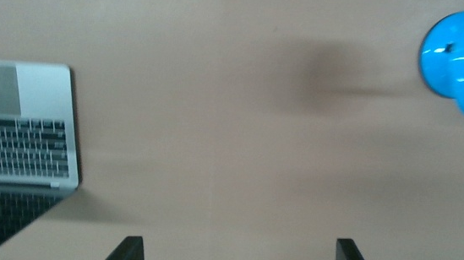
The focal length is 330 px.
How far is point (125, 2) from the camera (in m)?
0.508
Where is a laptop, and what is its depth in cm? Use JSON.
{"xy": [35, 149], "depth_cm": 55.1}
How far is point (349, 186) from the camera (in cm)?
58.5
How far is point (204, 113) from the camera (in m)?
0.551
